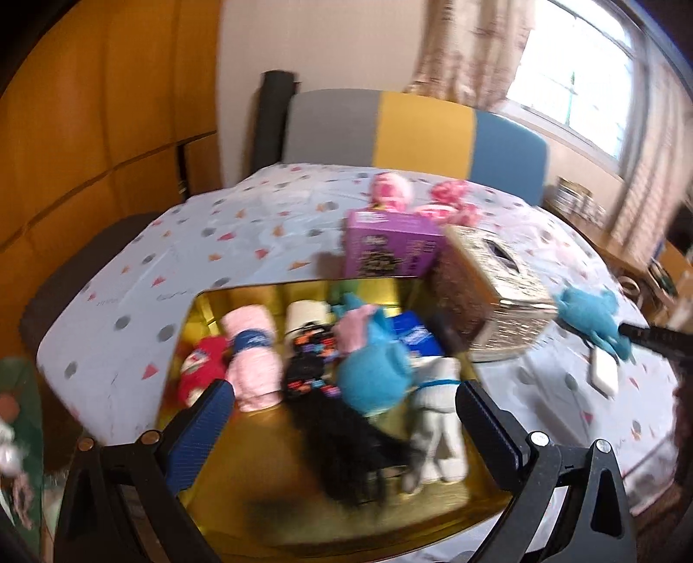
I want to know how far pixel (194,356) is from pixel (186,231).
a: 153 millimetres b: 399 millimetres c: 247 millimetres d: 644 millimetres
b
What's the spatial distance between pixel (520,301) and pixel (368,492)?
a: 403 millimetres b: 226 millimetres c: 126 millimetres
b
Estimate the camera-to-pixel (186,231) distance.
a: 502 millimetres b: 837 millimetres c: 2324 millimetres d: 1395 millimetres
a
